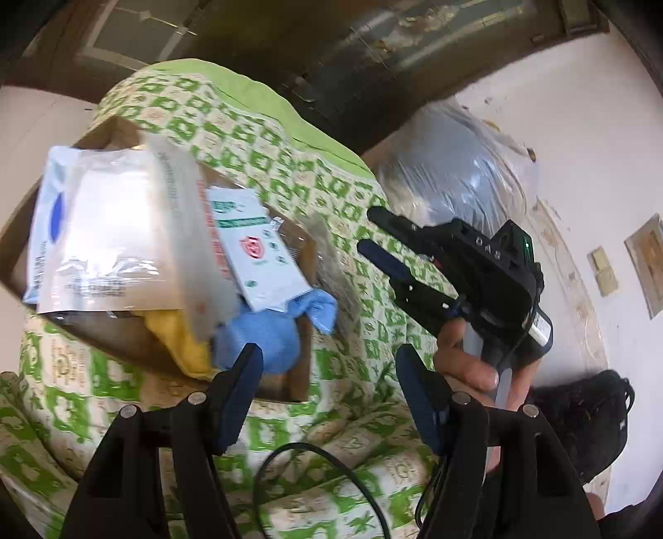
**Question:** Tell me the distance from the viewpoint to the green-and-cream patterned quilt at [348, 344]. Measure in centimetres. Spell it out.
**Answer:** thirty-six centimetres

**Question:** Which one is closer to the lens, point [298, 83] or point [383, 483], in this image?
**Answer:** point [383, 483]

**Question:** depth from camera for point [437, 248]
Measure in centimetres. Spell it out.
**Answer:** sixteen centimetres

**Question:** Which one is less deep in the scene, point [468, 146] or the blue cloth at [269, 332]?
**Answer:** the blue cloth at [269, 332]

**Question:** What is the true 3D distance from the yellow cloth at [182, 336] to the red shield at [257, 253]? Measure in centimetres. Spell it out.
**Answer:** nine centimetres

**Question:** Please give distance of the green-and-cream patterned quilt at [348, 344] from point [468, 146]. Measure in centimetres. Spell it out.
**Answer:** fifty-six centimetres

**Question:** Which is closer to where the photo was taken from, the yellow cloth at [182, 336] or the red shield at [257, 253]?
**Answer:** the yellow cloth

